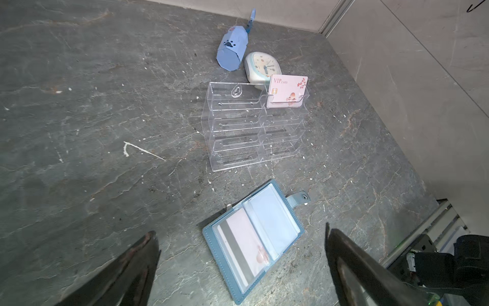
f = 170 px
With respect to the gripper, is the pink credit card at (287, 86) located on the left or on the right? Right.
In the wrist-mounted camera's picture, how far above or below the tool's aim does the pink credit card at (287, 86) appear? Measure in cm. 3.5 cm up.
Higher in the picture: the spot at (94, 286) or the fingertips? The fingertips.
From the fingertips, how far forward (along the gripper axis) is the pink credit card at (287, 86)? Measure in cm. 27.3 cm.
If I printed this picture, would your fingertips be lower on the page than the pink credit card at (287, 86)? Yes.
